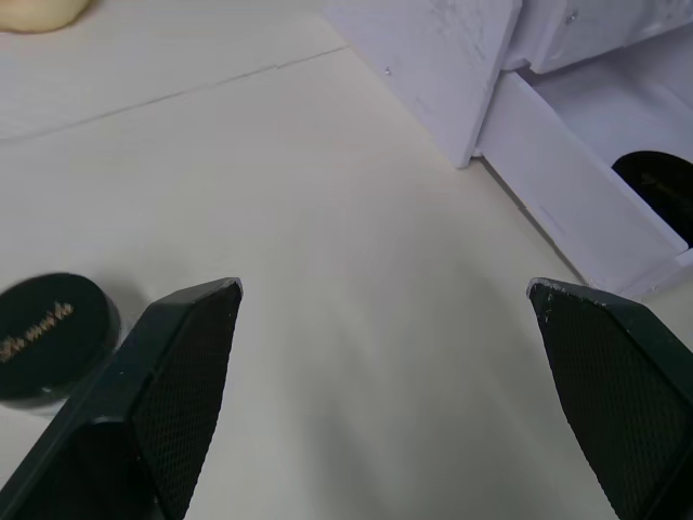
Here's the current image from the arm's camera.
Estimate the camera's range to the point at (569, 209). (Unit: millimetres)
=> 203 mm or so.
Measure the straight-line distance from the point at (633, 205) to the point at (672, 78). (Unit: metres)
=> The distance is about 0.157 m.
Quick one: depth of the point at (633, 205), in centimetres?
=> Close to 17.2 cm.
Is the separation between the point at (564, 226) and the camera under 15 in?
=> yes
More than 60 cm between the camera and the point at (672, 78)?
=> no
